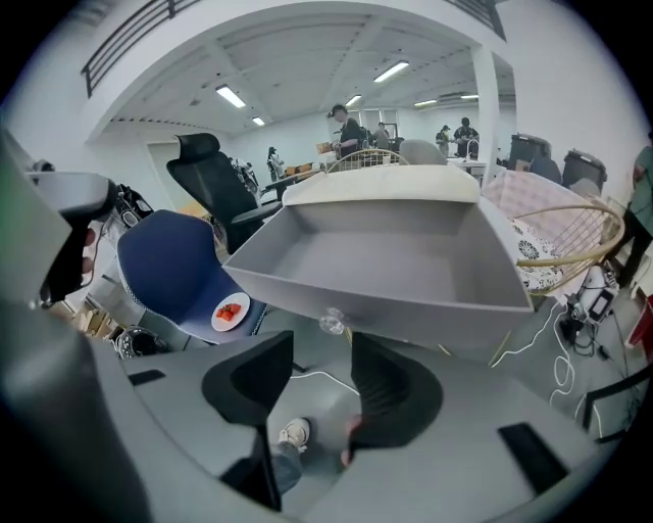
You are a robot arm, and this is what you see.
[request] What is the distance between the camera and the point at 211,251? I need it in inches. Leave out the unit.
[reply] 26.2
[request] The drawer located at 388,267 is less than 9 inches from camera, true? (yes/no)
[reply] yes
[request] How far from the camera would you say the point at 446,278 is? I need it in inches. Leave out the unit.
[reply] 4.9
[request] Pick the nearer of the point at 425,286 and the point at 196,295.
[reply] point at 425,286
